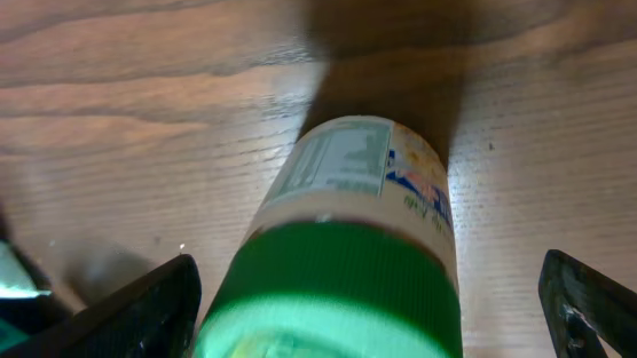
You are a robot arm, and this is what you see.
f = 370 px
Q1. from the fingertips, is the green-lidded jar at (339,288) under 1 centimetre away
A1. no

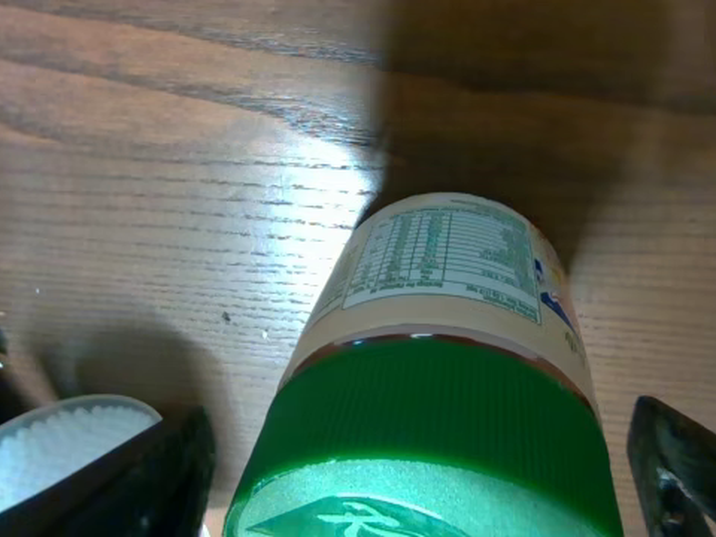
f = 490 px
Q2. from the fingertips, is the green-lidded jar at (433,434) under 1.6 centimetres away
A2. no

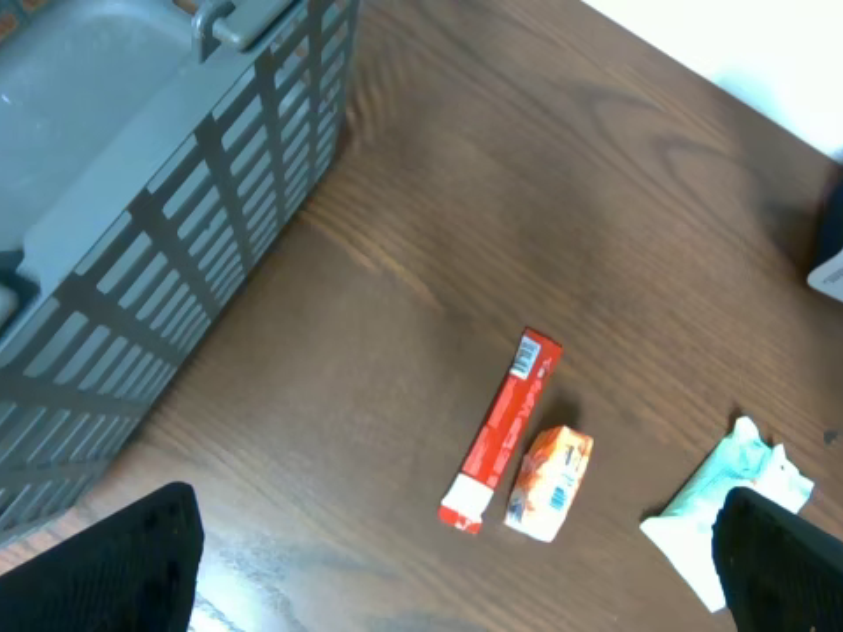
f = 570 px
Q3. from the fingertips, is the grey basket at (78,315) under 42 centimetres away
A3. yes

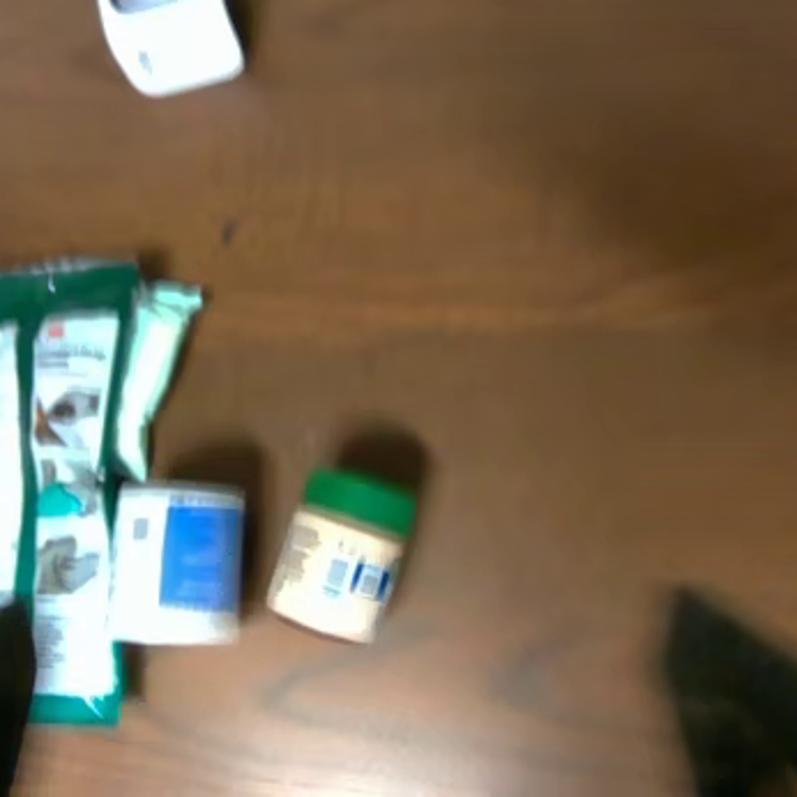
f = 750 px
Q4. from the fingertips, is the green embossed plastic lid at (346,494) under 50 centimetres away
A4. yes

